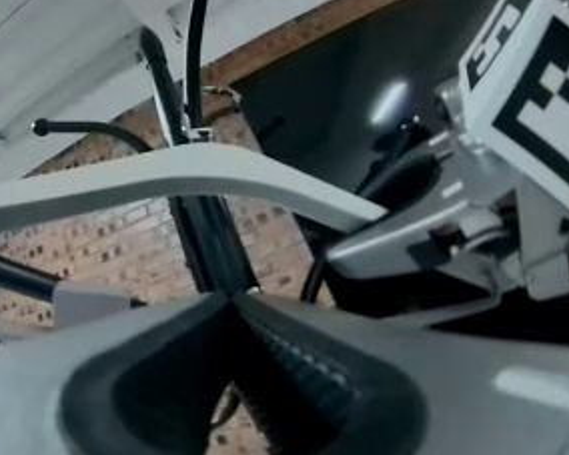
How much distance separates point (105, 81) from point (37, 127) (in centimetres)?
156.1

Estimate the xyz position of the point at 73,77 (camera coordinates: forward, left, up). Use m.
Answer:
(1.349, 1.242, 0.854)

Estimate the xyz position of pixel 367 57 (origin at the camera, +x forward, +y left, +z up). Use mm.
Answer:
(340, -112, 204)

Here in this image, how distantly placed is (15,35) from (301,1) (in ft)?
4.938

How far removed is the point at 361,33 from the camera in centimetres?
34.4

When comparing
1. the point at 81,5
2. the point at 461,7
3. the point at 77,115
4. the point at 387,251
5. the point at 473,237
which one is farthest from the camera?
the point at 77,115

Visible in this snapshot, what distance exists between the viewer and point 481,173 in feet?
0.469

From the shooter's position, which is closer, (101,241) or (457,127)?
(457,127)

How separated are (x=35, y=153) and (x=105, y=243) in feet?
2.675

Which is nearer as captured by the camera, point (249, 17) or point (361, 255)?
point (361, 255)

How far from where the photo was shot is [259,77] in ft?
1.167

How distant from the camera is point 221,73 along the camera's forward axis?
1.285 metres

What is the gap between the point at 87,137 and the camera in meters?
1.326

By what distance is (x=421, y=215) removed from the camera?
16.3 centimetres

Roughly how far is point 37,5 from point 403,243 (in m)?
1.686

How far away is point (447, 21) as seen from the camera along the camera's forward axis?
0.331m

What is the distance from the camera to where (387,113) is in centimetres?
33.2

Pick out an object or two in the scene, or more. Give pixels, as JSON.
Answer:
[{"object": "rack", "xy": [199, 207]}, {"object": "hanger", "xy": [145, 177]}]
